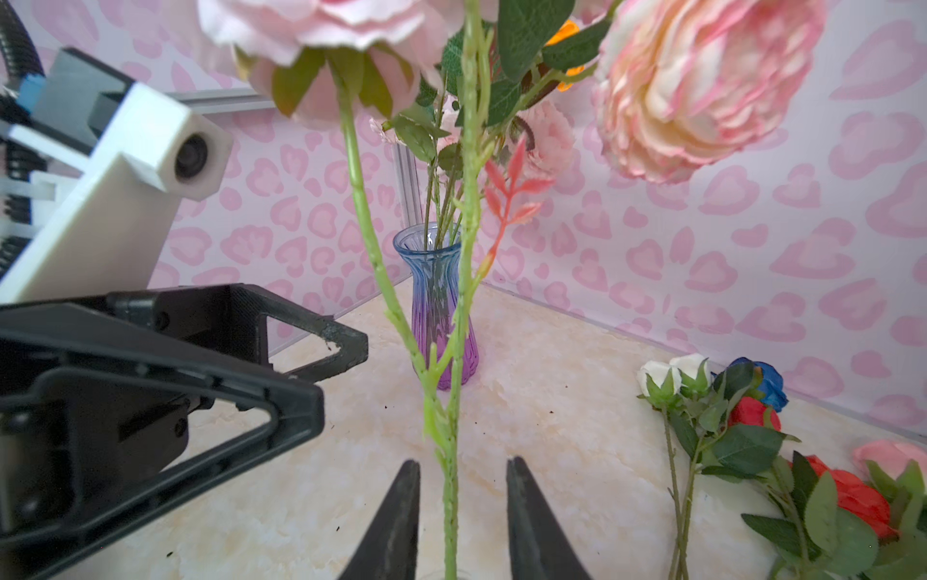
(1) Quick sanity check: is the purple-blue vase located at column 432, row 264 closer than 0.7 meters to the end effector tips? True or false?
Solution: true
(2) With respect to the gripper, is the red rose located at column 748, row 412 located on the left or on the right?
Solution: right
(3) Report the distance the red rose located at column 748, row 412 lies ahead of the fingertips along the gripper's heading. Roughly is fine.
Solution: approx. 0.21 meters
